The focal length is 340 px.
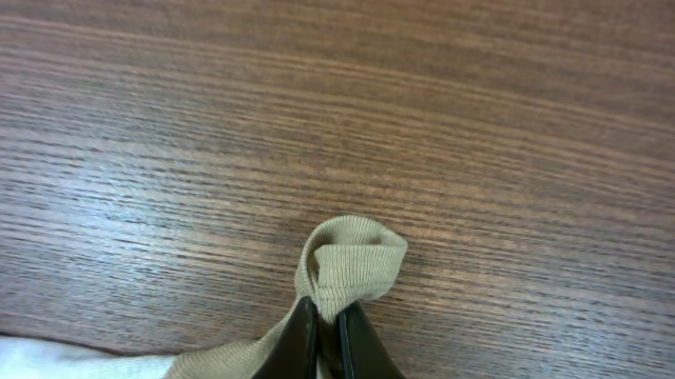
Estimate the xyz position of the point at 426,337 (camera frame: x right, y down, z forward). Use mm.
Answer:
(28, 45, 104)

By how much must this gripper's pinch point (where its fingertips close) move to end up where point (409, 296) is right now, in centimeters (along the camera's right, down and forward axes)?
(2.4, -0.1, 1.1)

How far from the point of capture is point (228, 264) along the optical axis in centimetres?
10.9

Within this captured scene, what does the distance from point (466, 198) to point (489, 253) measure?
0.02 meters

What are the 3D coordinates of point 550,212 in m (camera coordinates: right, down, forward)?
(0.070, 0.008, 0.110)

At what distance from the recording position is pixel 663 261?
107mm

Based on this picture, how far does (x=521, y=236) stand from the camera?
10.9cm

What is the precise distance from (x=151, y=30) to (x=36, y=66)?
0.04 metres

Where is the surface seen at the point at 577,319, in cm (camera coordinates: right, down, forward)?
(7.5, 4.0, 10.4)

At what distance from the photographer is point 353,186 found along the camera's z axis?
0.11 meters

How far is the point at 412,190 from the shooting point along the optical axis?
0.368 ft

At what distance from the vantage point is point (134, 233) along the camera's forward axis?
4.38 inches

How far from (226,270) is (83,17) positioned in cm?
11.0

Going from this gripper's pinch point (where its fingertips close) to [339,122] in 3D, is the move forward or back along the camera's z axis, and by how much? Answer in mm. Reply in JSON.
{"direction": "forward", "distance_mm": 22}

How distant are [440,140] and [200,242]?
86mm

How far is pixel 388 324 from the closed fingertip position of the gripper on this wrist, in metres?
0.02

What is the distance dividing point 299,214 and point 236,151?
3.1 cm

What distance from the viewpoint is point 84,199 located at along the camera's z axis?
0.373 ft

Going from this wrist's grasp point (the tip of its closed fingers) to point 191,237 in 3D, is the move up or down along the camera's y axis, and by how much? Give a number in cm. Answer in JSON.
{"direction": "up", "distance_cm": 1.9}

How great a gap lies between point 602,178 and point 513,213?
0.03 metres

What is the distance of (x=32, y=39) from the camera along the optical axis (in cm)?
12.6

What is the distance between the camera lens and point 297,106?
11.8cm
